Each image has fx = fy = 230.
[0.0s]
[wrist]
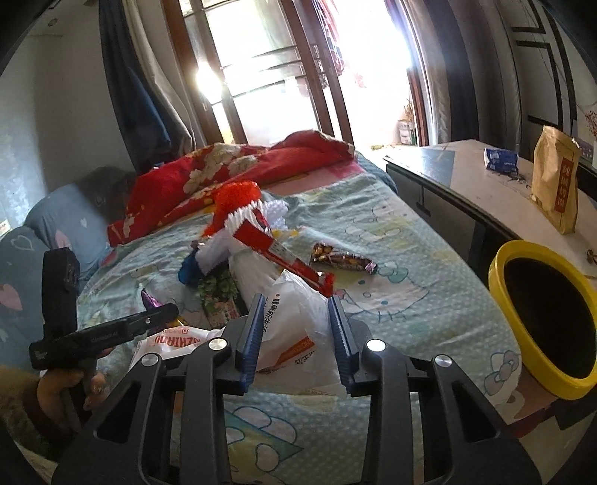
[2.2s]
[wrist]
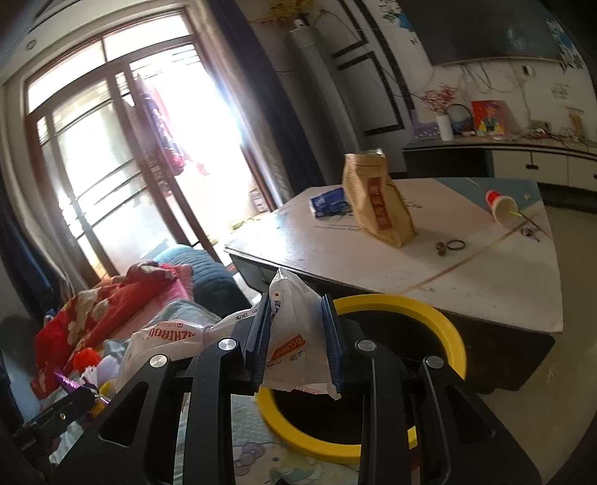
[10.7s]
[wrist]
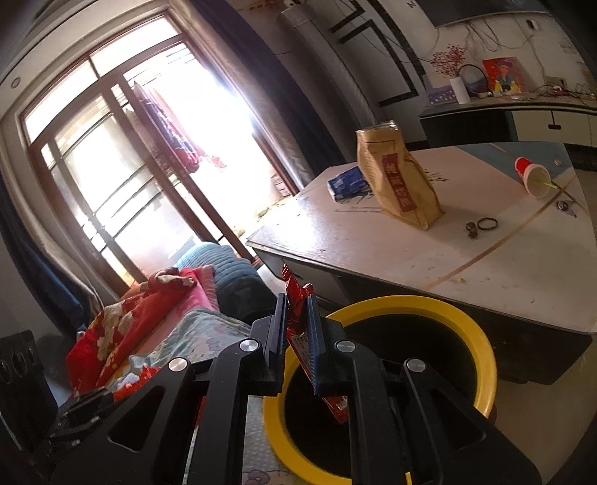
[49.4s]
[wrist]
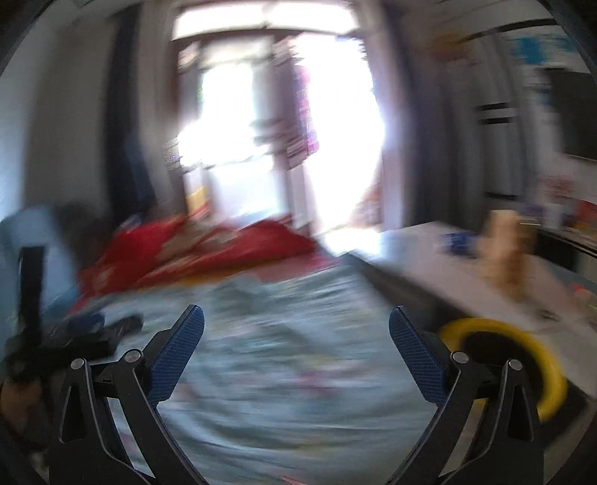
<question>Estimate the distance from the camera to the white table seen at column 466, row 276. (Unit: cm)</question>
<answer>65.8</answer>
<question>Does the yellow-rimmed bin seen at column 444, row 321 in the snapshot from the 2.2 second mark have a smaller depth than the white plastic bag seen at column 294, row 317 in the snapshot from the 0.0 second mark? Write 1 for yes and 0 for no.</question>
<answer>0</answer>
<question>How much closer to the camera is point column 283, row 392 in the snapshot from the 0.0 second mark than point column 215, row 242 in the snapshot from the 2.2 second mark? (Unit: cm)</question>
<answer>248.6</answer>
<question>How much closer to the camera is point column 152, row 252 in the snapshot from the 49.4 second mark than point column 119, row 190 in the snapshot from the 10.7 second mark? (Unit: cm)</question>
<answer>71.0</answer>
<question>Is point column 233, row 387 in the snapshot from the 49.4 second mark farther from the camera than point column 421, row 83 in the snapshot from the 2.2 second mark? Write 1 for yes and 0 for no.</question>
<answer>0</answer>
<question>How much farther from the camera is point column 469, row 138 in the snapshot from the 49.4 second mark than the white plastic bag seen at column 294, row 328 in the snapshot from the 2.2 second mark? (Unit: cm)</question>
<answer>137.2</answer>
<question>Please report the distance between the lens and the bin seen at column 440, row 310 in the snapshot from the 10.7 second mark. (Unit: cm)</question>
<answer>25.2</answer>
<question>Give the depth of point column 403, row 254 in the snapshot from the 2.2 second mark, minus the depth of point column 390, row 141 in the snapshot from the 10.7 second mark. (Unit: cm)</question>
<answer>11.6</answer>
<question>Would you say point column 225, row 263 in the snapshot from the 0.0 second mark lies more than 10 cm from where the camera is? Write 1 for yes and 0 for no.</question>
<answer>1</answer>
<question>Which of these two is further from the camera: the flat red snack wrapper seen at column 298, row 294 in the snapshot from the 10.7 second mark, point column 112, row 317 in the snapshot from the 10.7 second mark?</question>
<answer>point column 112, row 317 in the snapshot from the 10.7 second mark</answer>
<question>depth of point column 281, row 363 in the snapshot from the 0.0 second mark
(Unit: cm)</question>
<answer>9.7</answer>
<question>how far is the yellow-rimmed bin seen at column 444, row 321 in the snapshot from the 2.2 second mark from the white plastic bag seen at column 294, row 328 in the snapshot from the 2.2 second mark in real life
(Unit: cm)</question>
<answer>27.1</answer>
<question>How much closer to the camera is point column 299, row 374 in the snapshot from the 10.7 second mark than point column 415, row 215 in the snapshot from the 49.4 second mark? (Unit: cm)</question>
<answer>152.3</answer>
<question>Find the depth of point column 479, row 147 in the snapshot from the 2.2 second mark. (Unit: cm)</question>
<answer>105.7</answer>
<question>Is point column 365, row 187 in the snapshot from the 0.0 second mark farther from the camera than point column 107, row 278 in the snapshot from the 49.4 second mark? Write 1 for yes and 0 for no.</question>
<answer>0</answer>
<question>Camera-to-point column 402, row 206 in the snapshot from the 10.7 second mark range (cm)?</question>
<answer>49.5</answer>
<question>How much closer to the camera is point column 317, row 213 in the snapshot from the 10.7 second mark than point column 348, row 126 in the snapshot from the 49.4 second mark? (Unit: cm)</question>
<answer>144.0</answer>
